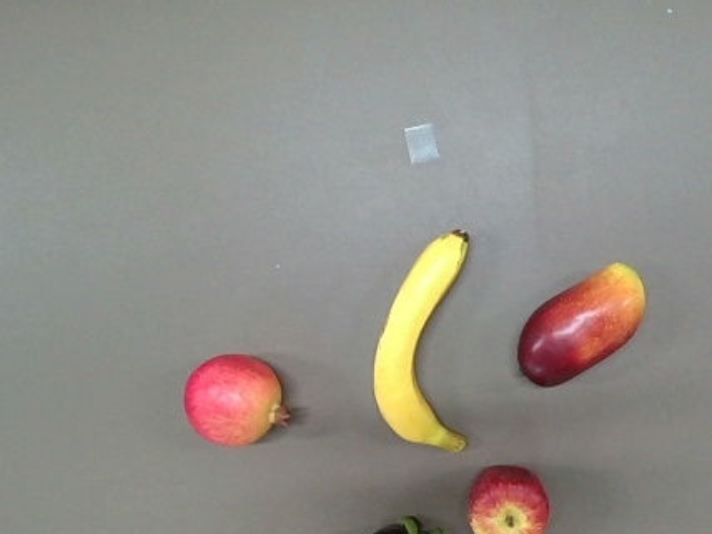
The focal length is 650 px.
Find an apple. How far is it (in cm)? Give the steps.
Pixel: (508, 509)
Opposite edges: (468, 509), (549, 509)
Size in the image = 549 - 468 = 81 px
Physical size ≈ 6.6 cm
Distance = focal length · physical size / size in the image = 650 · 6.6 / 81 = 53.0 cm
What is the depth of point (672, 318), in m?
0.552
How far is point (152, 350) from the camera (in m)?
0.575
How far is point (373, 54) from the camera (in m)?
0.532
